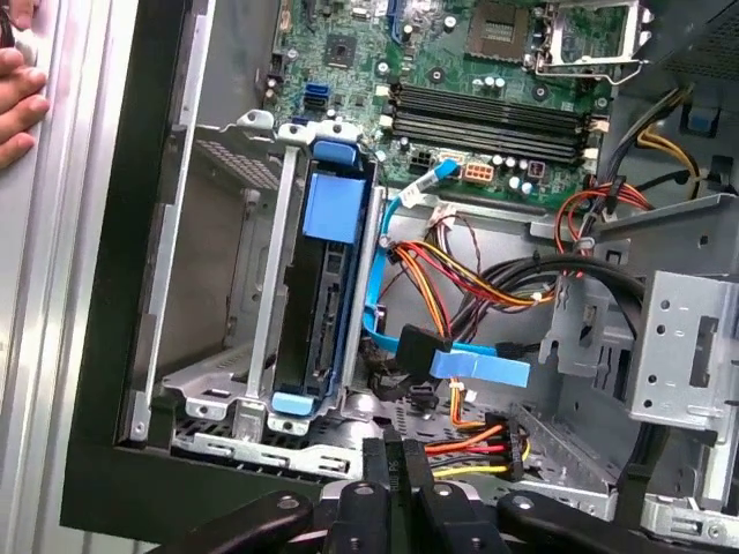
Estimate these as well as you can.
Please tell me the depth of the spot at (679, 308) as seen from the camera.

approx. 7.1 inches

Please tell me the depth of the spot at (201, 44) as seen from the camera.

approx. 7.1 inches

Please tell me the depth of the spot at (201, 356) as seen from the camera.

approx. 11.2 inches

